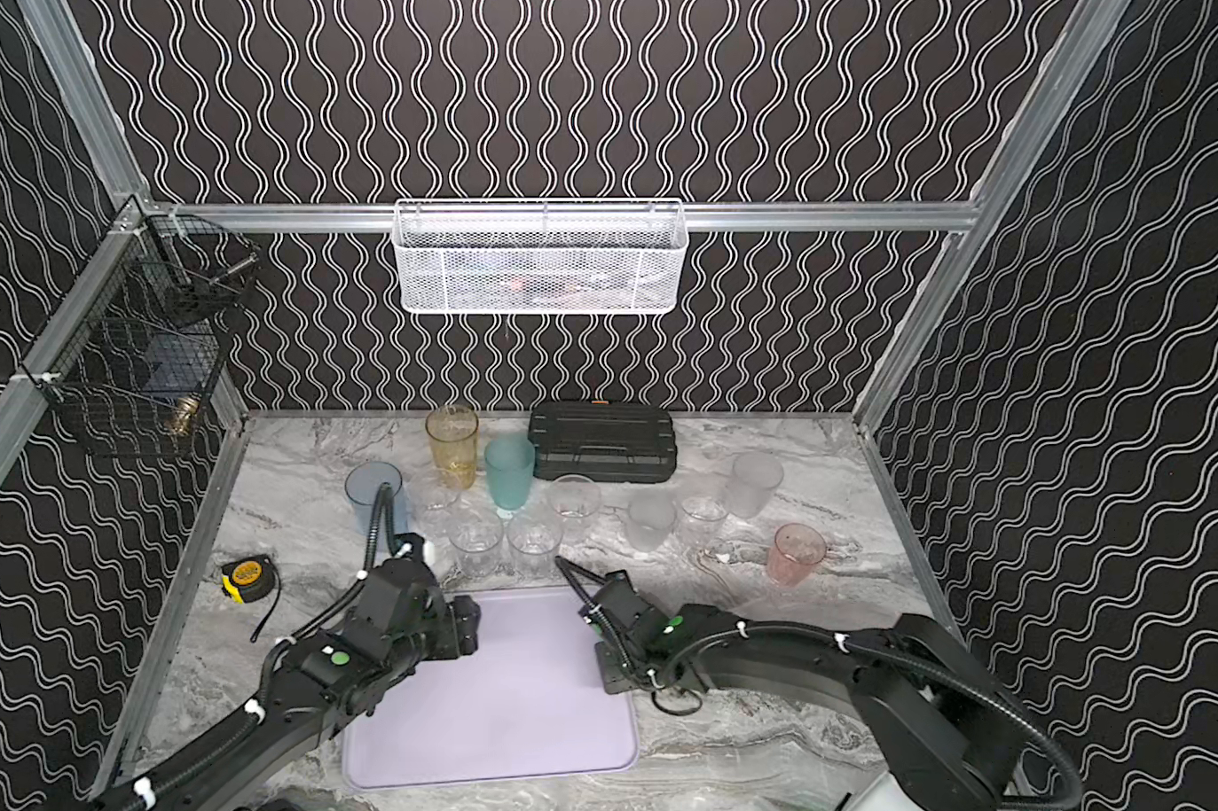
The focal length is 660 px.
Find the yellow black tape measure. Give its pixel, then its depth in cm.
(246, 578), 97.8 cm
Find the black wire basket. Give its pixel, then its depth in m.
(134, 356), 0.952 m
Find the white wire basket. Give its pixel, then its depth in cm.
(518, 257), 61.5 cm
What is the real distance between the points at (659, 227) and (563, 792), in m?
0.77
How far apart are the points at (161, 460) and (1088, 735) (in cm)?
128.3
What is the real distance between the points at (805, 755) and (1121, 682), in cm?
34.0
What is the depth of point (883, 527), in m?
1.08
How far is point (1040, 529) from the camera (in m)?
0.84
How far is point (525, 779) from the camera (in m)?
0.83
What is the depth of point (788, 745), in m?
0.86
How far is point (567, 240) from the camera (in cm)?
60.4
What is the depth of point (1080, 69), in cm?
78.5
